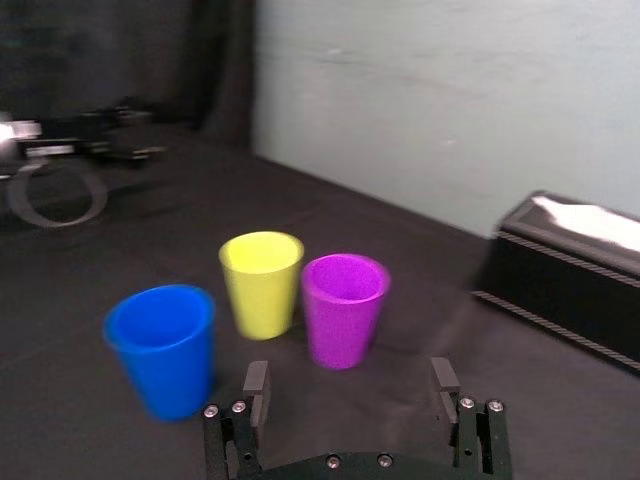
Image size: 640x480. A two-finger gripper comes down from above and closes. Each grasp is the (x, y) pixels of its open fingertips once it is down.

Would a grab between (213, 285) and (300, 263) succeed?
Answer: Yes

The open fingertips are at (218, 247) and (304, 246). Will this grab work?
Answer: No

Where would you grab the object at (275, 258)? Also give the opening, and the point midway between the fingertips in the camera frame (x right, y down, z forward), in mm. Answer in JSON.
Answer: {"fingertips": [[213, 281], [310, 277]], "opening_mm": 84, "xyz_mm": [-54, 29, 346]}

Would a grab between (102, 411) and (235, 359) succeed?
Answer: No

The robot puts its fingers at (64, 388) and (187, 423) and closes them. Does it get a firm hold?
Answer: No

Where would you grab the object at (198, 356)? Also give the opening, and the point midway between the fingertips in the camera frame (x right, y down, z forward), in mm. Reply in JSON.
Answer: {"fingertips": [[99, 365], [228, 330]], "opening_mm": 86, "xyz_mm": [-110, 71, 275]}

